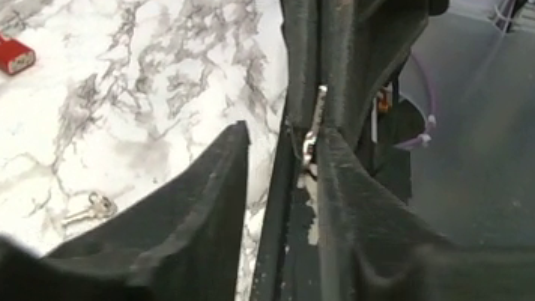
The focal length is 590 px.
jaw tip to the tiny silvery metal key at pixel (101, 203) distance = 0.422 m
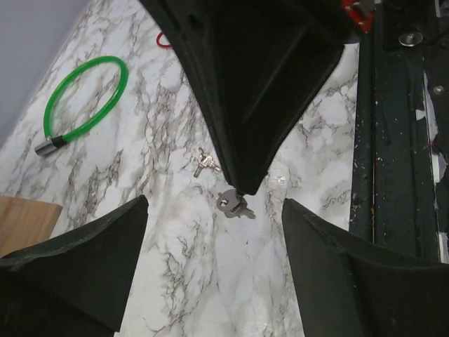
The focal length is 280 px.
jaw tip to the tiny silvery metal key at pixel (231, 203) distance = 0.012 m
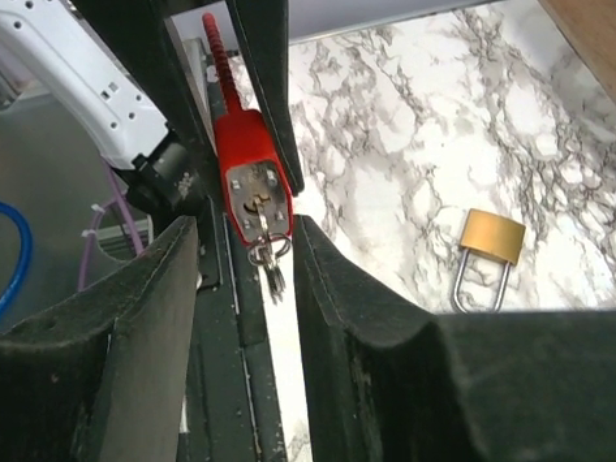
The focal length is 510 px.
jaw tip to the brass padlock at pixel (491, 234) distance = 0.442 m
